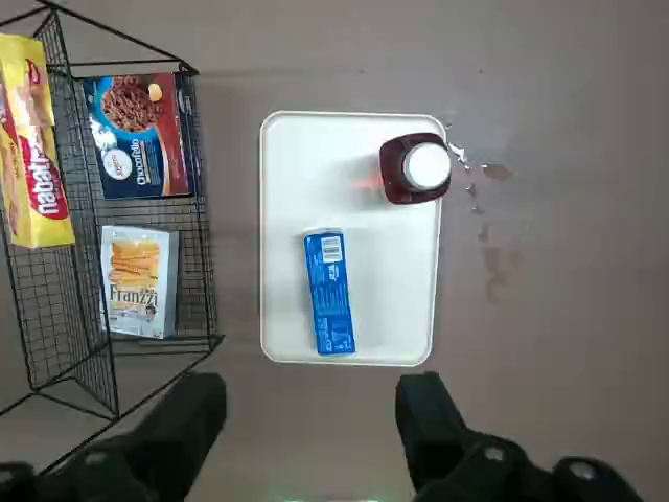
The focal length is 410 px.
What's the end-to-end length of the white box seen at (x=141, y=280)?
~0.158 m.
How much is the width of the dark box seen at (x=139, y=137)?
~0.119 m.
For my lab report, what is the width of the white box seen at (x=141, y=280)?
~0.099 m.
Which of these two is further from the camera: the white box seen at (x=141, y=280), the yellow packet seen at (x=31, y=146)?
The white box.
